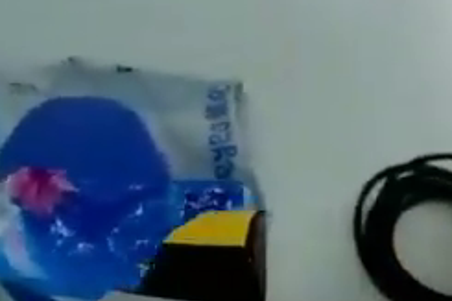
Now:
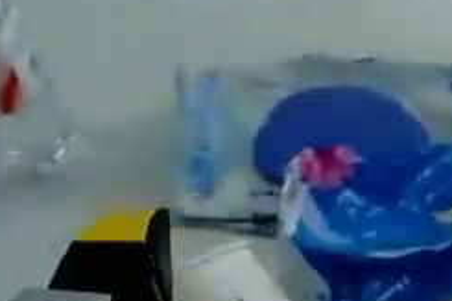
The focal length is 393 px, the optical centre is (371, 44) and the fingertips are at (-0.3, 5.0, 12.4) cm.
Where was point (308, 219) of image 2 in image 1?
[9, 243]
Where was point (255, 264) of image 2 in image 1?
out of view
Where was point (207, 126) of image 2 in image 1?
out of view
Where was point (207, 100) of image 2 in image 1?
out of view
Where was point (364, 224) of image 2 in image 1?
[66, 259]
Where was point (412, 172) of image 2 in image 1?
[125, 209]
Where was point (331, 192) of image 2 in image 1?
[45, 218]
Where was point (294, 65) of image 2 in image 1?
[54, 71]
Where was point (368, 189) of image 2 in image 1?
[76, 222]
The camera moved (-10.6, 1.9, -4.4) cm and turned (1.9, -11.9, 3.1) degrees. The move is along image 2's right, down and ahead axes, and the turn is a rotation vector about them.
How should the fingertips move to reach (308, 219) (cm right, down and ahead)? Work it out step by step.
Match in image 1: (9, 243)
Lens distortion: too large to triangulate
Depth ≈ 17.3 cm
Right of the camera ≈ -3.0 cm
Down from the camera ≈ 8.3 cm
Offset = (right, down, depth) − fingertips = (-3.0, 8.3, 17.3) − (-0.3, 5.0, 12.4) = (-2.7, 3.3, 4.9) cm
Between the fingers? no
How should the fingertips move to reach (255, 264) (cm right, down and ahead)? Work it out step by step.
Match in image 1: out of view, so can't triangulate
Depth ≈ 13.2 cm
Right of the camera ≈ -4.6 cm
Down from the camera ≈ 8.7 cm
Offset = (right, down, depth) − fingertips = (-4.6, 8.7, 13.2) − (-0.3, 5.0, 12.4) = (-4.3, 3.7, 0.8) cm
Between the fingers? no
